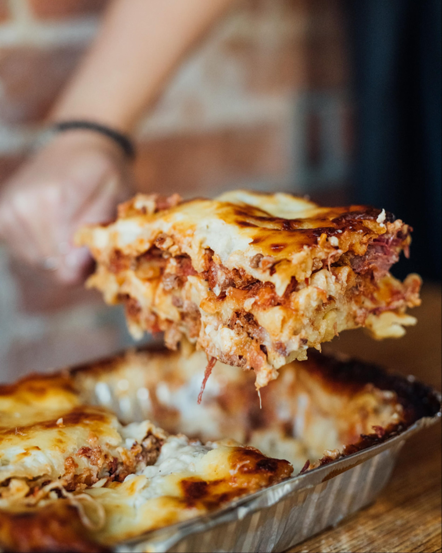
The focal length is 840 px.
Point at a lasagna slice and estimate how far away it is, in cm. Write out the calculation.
Location: (253, 273)
Opposite edges: (76, 240), (419, 285)
Size in the image = sqrt((419 - 76)**2 + (285 - 240)**2) = 346 px
Physical size ~ 13.6 cm
Distance from the camera = focal length * physical size / size in the image = 840 * 13.6 / 346 = 33.0 cm
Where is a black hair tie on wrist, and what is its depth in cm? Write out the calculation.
Location: (101, 130)
Opposite edges: (56, 123), (134, 146)
Size in the image = sqrt((134 - 56)**2 + (146 - 123)**2) = 81 px
Physical size ~ 5.0 cm
Distance from the camera = focal length * physical size / size in the image = 840 * 5.0 / 81 = 51.9 cm
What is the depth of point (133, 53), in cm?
52.3
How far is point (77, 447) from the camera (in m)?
0.319
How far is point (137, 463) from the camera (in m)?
0.327
